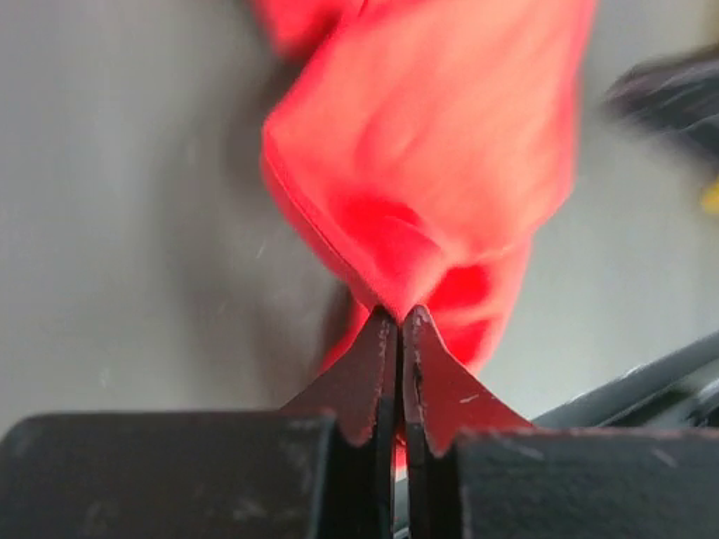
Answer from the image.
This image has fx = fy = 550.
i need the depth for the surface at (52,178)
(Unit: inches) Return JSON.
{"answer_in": 6.4}
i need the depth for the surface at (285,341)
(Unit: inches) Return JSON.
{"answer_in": 8.3}
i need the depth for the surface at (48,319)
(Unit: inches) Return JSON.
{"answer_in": 6.5}
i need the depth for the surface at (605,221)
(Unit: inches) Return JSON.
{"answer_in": 12.7}
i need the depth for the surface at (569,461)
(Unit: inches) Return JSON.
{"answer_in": 1.3}
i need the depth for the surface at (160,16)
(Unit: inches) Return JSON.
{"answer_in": 6.8}
